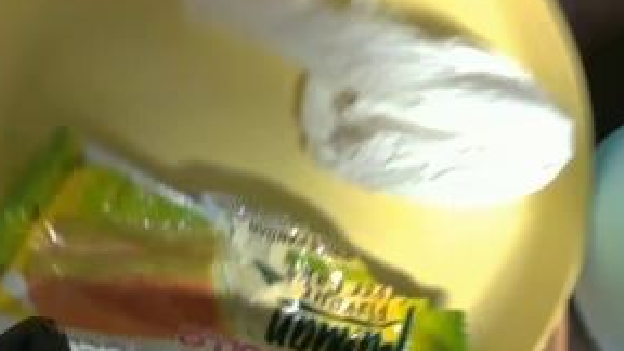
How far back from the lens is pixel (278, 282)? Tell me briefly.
Approximately 189mm.
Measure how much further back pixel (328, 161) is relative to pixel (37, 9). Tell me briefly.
Depth difference is 30mm.
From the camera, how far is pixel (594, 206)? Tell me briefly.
About 220mm from the camera.
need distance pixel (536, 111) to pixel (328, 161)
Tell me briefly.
About 62mm.
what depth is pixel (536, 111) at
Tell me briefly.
Looks like 199mm.
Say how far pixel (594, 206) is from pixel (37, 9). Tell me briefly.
Best guess: 171mm.
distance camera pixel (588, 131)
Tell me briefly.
I'd say 223mm.
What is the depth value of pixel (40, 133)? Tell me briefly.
174mm from the camera.
